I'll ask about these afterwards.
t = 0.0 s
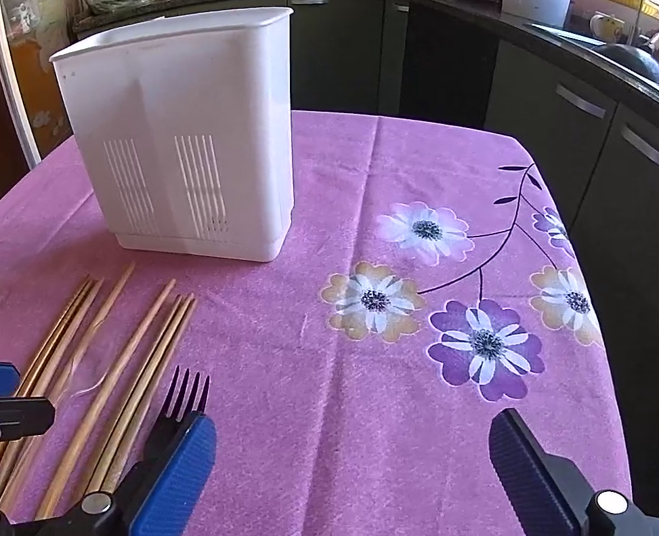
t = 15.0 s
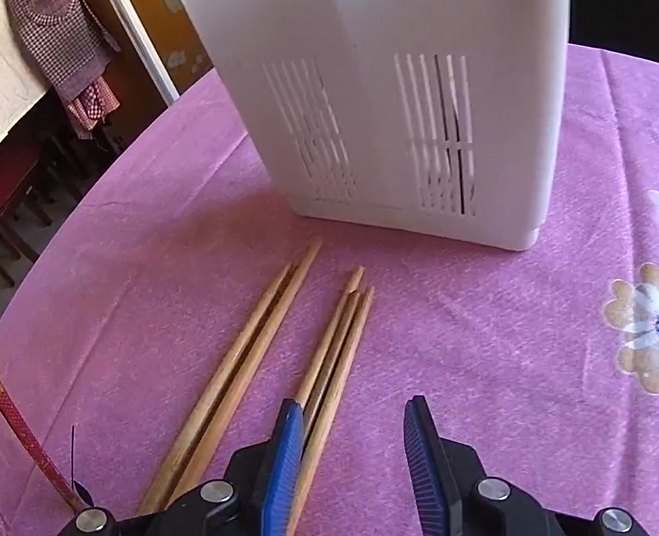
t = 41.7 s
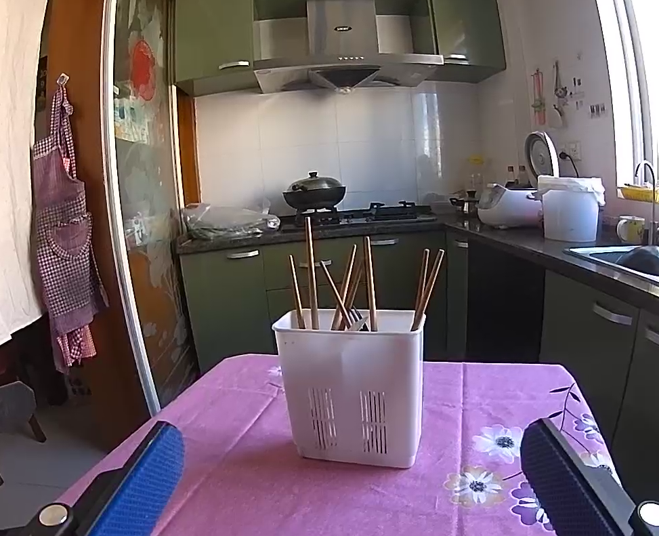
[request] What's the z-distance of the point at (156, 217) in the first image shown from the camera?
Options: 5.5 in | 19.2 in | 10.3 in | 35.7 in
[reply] 10.3 in
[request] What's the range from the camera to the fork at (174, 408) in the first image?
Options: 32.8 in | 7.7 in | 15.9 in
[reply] 7.7 in
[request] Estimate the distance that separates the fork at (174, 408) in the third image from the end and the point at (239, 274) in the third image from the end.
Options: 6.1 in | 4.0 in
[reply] 4.0 in
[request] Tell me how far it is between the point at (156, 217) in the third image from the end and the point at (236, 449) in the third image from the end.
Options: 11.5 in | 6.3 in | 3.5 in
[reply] 6.3 in
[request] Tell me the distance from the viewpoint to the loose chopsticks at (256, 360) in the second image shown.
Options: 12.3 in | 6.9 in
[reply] 6.9 in
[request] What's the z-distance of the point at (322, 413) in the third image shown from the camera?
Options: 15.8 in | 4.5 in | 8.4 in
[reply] 15.8 in
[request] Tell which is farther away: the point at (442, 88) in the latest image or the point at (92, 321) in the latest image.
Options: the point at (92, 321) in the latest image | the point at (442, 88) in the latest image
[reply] the point at (442, 88) in the latest image
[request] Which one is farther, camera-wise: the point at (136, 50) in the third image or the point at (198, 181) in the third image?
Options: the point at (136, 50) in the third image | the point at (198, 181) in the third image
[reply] the point at (198, 181) in the third image
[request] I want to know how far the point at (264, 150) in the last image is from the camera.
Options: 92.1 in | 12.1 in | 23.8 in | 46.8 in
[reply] 92.1 in
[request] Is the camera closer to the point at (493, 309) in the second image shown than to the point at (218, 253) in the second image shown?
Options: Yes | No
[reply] Yes
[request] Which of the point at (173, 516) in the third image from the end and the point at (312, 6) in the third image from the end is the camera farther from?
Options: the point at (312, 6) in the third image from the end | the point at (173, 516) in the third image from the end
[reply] the point at (312, 6) in the third image from the end
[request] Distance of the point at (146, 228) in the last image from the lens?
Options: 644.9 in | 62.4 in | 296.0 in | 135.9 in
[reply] 62.4 in
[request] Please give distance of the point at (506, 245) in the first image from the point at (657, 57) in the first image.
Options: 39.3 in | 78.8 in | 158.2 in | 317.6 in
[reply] 39.3 in
